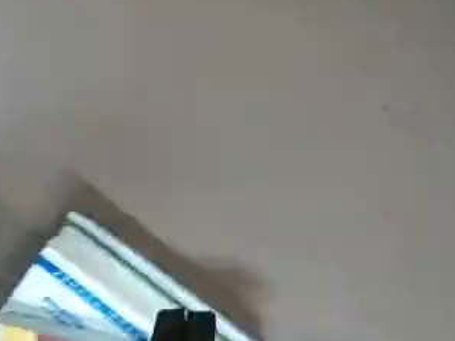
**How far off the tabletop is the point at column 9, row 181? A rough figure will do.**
Its height is 0 cm.

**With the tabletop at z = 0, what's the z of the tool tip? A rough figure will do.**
The drop is 24 cm.

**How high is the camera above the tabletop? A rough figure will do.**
It's 37 cm up.

